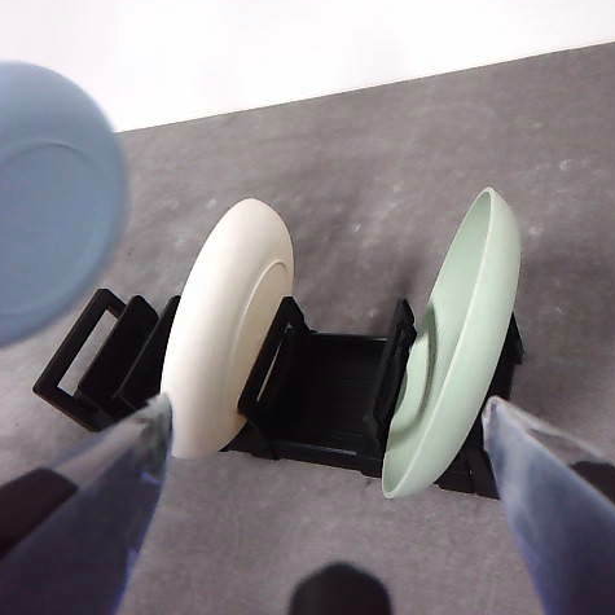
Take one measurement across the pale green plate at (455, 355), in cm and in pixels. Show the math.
Physical span ~ 16.2 cm
Opposite edges: (408, 493), (505, 203)
Apparent span = sqrt((505 - 408)**2 + (493 - 203)**2) = 306 px
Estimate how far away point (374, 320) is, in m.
0.528
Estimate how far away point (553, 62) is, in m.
0.660
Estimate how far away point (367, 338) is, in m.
0.491
